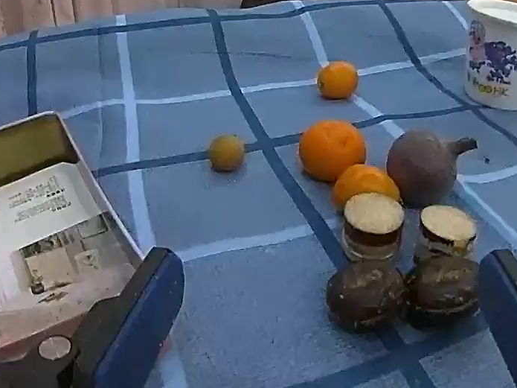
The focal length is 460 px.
(1) Scanning the image left to right, which of the dark brown round fruit at (366, 290) or the white enamel mug would the arm reach last?
Solution: The white enamel mug
(2) A pointer held at the white enamel mug should indicate the dark brown round fruit at (366, 290). Which way in the image does it aim horizontally, right or left?
Solution: Left
(3) Rejecting the object shown higher in the frame, which of the dark brown round fruit at (366, 290) or the white enamel mug would be chosen?
Solution: The dark brown round fruit
